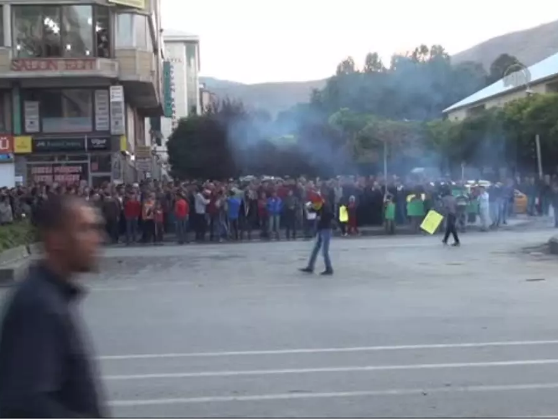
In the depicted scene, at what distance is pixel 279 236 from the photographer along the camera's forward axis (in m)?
34.6

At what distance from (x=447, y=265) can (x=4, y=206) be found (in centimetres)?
1614

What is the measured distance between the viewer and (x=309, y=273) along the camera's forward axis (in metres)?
21.0

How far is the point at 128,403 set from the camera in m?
8.71

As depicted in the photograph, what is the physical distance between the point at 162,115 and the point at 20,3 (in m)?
26.4

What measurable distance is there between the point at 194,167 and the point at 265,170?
5.67m

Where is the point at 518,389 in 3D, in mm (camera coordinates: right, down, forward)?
(2015, 1512, 9275)

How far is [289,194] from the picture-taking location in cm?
3410

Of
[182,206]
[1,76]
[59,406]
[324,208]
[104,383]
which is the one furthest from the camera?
[1,76]

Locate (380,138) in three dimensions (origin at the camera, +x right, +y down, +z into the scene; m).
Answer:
(6.69, -4.70, 72.65)

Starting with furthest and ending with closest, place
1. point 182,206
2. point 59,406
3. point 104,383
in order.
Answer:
point 182,206 > point 104,383 > point 59,406

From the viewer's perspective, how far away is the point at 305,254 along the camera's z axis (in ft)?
87.4

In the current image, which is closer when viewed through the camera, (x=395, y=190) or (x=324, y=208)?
(x=324, y=208)

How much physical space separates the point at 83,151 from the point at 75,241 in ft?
147

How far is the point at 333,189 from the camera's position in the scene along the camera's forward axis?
35.2m

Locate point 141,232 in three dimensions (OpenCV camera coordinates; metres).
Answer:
(-4.15, 0.69, 33.23)

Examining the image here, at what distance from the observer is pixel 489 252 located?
25826 mm

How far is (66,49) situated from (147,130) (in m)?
30.1

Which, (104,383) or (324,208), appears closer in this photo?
(104,383)

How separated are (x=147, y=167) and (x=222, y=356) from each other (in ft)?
146

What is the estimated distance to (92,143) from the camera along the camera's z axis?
4735 cm

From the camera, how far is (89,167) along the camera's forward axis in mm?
47781

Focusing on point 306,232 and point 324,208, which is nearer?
point 324,208
